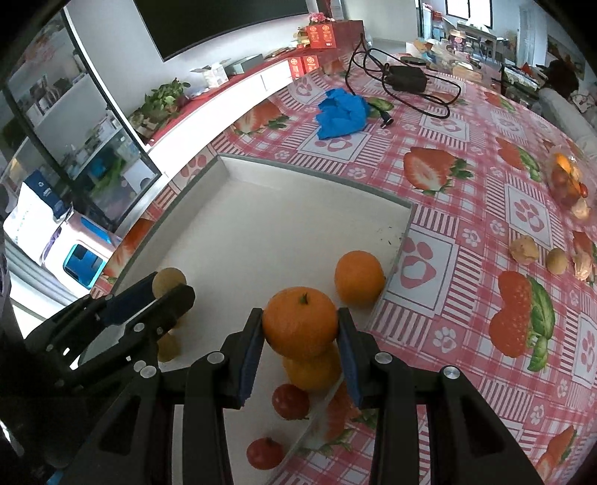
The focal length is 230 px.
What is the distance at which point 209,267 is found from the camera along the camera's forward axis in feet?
0.634

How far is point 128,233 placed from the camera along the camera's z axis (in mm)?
198

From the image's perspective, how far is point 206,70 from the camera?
1180mm

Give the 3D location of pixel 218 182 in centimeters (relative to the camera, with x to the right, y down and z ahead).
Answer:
(-9.3, -8.2, 24.0)

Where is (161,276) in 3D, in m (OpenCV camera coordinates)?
(-0.092, 0.014, 0.132)

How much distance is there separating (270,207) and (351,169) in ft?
0.305

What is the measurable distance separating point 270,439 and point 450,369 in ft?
0.374

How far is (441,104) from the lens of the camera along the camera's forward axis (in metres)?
0.273

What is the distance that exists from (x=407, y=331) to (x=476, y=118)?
36.6cm

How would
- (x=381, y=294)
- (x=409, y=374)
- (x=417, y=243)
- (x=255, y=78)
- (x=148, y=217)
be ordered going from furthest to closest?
(x=255, y=78) > (x=148, y=217) > (x=417, y=243) > (x=381, y=294) > (x=409, y=374)

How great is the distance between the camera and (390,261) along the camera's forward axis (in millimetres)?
162

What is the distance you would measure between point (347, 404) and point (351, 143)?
0.262 meters

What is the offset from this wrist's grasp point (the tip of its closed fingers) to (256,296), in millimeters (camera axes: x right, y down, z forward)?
(-35, -5, 43)

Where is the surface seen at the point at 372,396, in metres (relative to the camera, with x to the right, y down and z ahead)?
(0.023, 0.046, 0.063)

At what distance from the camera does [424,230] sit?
0.572 feet

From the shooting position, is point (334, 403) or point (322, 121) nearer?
point (334, 403)

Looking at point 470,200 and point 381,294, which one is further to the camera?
point 470,200

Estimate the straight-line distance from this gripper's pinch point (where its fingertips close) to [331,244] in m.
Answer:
0.072

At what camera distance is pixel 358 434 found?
4.41 inches

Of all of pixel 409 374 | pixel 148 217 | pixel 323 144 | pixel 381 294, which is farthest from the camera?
pixel 323 144

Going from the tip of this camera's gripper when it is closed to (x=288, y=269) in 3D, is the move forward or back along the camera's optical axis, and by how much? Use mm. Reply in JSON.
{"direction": "forward", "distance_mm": 49}

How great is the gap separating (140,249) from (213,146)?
15.2 centimetres

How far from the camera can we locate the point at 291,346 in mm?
96

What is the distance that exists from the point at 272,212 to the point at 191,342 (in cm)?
13.4

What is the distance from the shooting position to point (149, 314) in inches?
4.17

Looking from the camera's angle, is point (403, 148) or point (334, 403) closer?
point (334, 403)

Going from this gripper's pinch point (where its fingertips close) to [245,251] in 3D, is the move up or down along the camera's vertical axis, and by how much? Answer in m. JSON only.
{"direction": "up", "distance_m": 0.040}
